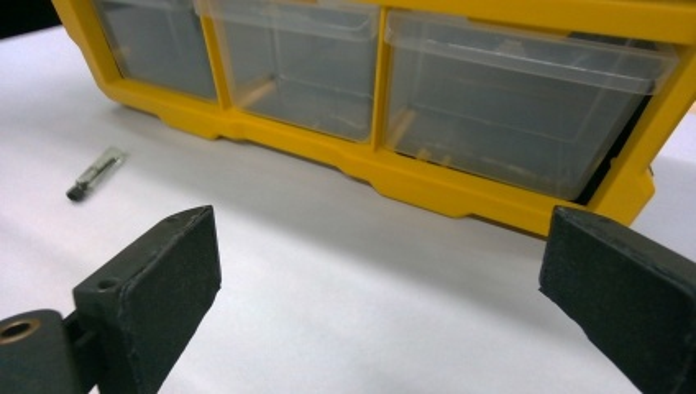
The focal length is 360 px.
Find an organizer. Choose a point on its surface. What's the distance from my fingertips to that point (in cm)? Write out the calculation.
Where the fingertips would meet: pixel (375, 217), depth ≈ 11.2 cm
Organizer: pixel (499, 107), depth ≈ 18.0 cm
Forward = object depth − fingertip depth = 18.0 − 11.2 = 6.8 cm
Right of the fingertips ≈ 6.8 cm
Down from the fingertips ≈ -5.2 cm
Total distance = √(forward² + right² + down²) = √(6.8² + 6.8² + (-5.2)²) = 10.9 cm
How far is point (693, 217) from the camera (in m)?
0.21
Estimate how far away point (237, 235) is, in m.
0.20
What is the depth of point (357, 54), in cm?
19.6
